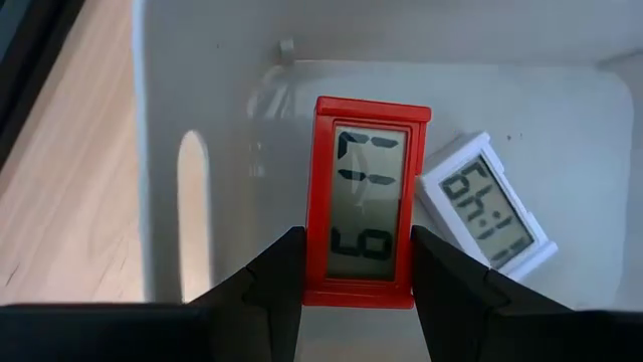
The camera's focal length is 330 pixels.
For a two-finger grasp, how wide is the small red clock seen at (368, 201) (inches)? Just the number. 1.2
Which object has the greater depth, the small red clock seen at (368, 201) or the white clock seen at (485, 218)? white clock
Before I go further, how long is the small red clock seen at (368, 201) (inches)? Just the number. 2.4
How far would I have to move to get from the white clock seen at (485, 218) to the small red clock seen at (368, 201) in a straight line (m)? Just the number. 0.075
